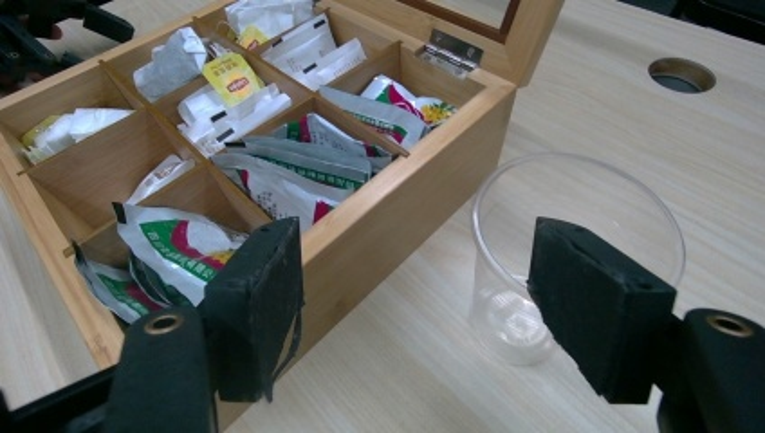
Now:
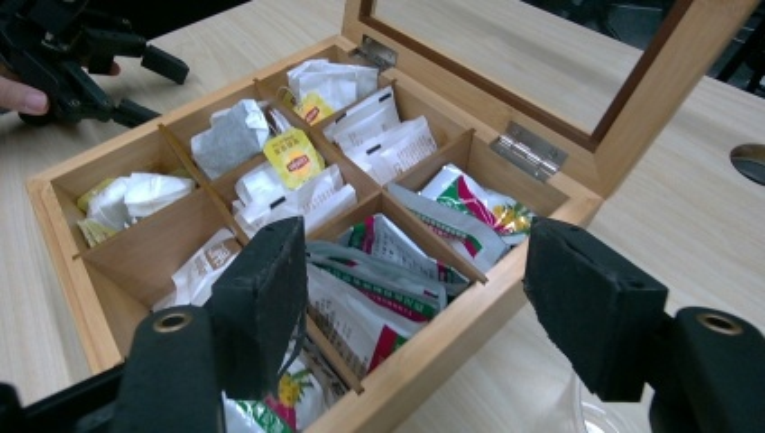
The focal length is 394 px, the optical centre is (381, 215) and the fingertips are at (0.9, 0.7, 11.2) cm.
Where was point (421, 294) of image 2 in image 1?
[348, 169]
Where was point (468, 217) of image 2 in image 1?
[393, 107]
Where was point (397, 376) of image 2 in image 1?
[326, 234]
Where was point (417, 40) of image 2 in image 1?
out of view
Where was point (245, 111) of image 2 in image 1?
[182, 38]
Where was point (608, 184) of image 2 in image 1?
[519, 71]
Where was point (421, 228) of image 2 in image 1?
[350, 121]
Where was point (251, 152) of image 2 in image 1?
[191, 75]
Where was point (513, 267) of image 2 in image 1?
[433, 142]
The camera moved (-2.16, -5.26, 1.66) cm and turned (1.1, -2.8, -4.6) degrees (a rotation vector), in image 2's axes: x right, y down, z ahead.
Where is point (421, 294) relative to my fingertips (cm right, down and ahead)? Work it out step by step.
Match in image 1: (348, 169)
Lens distortion: small
Without the rotation = (348, 169) rotated by (-1.1, 2.8, 4.6) degrees = (371, 175)
Parallax in y = 175 - 294 = -119 px
Pixels from centre = 175 - 215 = -40 px
Depth = (focal length × move down - pixels from centre × move ahead) / parallax = (394 × (-5.26) - (-40) × 1.66) / (-119) = (-2072.44 - (-66.4)) / (-119) = -2006.04 / (-119) = 16.9 cm
Right of the camera = (x - centre x) × depth / focal length = (421 - 381) × 16.9 / 394 = 1.7 cm
Down from the camera = (y - centre y) × depth / focal length = (294 - 215) × 16.9 / 394 = 3.4 cm
Offset = (right, down, depth) - fingertips = (1.7, 3.4, 16.9) - (0.9, 0.7, 11.2) = (0.8, 2.7, 5.7) cm
Between the fingers? no
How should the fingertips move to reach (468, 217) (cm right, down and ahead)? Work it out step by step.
Match in image 1: (393, 107)
Lens distortion: small
Without the rotation = (393, 107) rotated by (-1.1, 2.8, 4.6) degrees = (421, 117)
Parallax in y = 117 - 217 = -100 px
Pixels from centre = 117 - 215 = -98 px
Depth = (focal length × move down - pixels from centre × move ahead) / parallax = (394 × (-5.26) - (-98) × 1.66) / (-100) = (-2072.44 - (-162.68)) / (-100) = -1909.76 / (-100) = 19.1 cm
Right of the camera = (x - centre x) × depth / focal length = (468 - 381) × 19.1 / 394 = 4.2 cm
Down from the camera = (y - centre y) × depth / focal length = (217 - 215) × 19.1 / 394 = 0.1 cm
Offset = (right, down, depth) - fingertips = (4.2, 0.1, 19.1) - (0.9, 0.7, 11.2) = (3.3, -0.6, 7.9) cm
Between the fingers? no
